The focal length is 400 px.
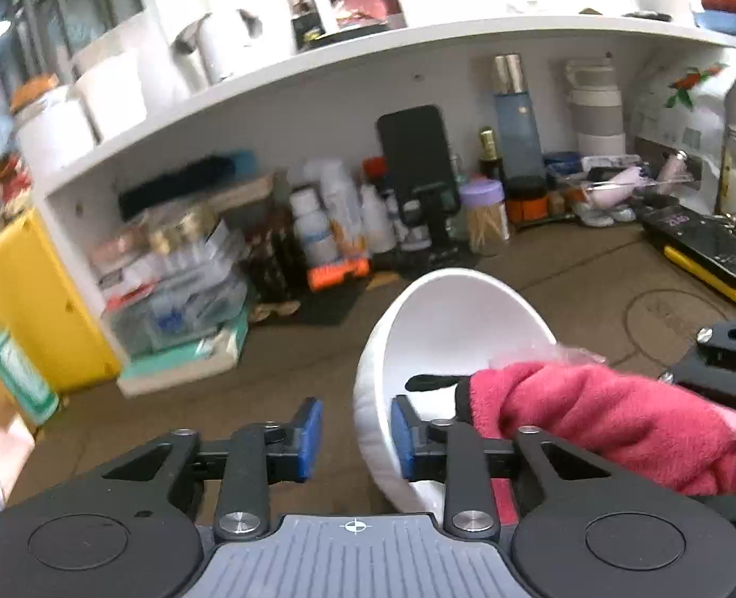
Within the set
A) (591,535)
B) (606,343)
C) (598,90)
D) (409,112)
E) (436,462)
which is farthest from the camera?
(598,90)

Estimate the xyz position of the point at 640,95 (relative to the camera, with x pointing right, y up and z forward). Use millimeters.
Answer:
(391, 294, 408)

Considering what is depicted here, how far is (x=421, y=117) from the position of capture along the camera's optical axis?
0.343 m

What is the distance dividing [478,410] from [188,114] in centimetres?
30.7

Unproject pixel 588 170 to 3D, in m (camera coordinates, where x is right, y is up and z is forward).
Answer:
(0.277, 0.163, 0.424)

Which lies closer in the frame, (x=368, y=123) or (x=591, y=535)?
(x=591, y=535)

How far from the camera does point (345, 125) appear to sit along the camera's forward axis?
459mm

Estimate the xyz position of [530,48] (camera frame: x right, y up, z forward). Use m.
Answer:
(0.224, 0.343, 0.426)

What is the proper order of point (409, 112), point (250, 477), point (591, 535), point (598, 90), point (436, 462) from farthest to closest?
1. point (598, 90)
2. point (409, 112)
3. point (436, 462)
4. point (250, 477)
5. point (591, 535)

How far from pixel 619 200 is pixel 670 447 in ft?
1.202

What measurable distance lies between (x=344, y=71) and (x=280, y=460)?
461 millimetres

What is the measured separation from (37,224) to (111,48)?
22.7 centimetres

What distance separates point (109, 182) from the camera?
0.413 m

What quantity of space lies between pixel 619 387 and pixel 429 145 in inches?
11.86

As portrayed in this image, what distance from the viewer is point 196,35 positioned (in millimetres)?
1899

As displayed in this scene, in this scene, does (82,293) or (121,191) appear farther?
(121,191)

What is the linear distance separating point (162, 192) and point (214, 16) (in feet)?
7.577

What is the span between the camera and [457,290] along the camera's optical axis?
0.189m

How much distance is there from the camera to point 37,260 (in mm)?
306

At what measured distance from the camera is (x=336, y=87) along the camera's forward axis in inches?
17.13

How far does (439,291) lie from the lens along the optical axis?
18.5 cm

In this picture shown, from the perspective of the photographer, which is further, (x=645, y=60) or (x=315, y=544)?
(x=645, y=60)

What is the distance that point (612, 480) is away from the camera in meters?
0.066
